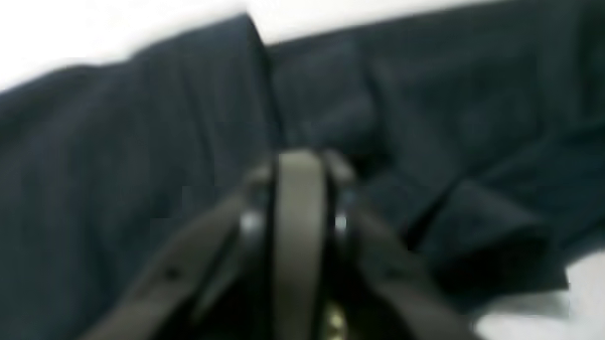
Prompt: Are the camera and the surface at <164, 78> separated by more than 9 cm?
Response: yes

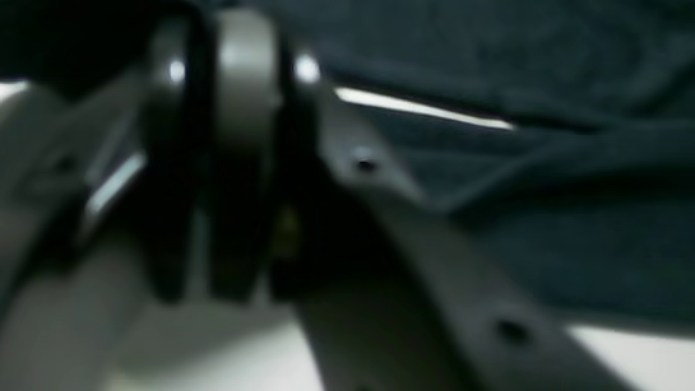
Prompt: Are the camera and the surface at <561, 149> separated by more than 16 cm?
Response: yes

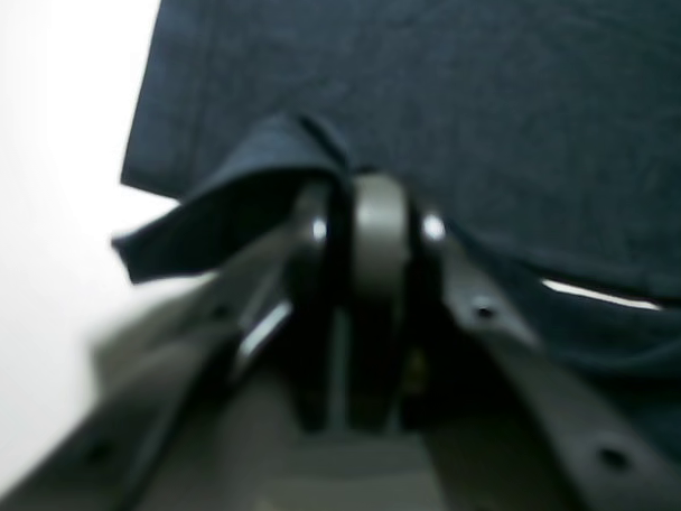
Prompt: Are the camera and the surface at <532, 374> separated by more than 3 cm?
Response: yes

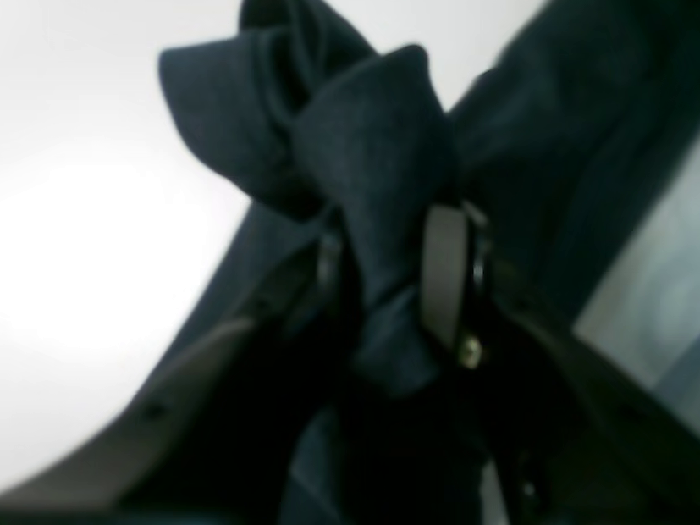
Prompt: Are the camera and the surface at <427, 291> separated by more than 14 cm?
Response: no

